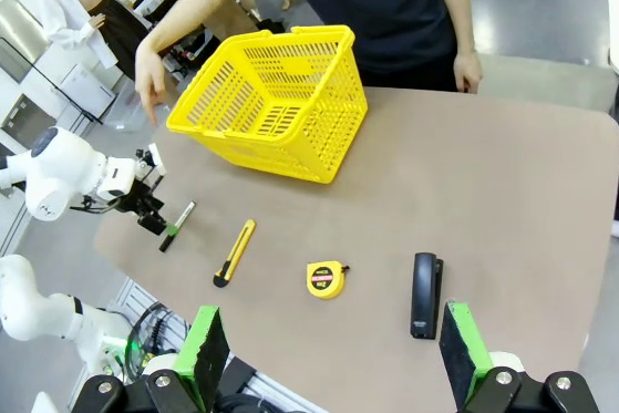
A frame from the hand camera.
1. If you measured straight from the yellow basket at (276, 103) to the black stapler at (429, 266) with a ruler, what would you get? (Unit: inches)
distance from the yellow basket at (276, 103) to the black stapler at (429, 266) is roughly 22.6 inches
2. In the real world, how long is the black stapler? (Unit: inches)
From one end to the other, the black stapler is roughly 4.6 inches.
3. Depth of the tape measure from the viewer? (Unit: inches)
The distance between the lens and the tape measure is 24.7 inches.
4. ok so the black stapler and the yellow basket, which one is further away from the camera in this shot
When the black stapler and the yellow basket are compared by camera distance, the farther is the yellow basket.
